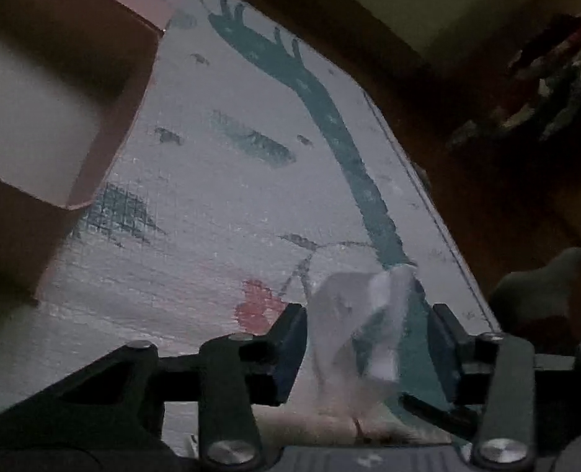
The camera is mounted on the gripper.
### In terms of distance to the camera, which is greater: the point at (123, 329) or the point at (342, 249)?
The point at (342, 249).

### In terms of distance to the camera, which is greater: the point at (308, 57) or the point at (111, 129)?
The point at (308, 57).

### In terms of distance to the camera, which is greater: the point at (25, 82) or the point at (216, 91)?
The point at (216, 91).

### How far away from the viewer does the point at (46, 165) sit, in metres?
Around 0.261 m.

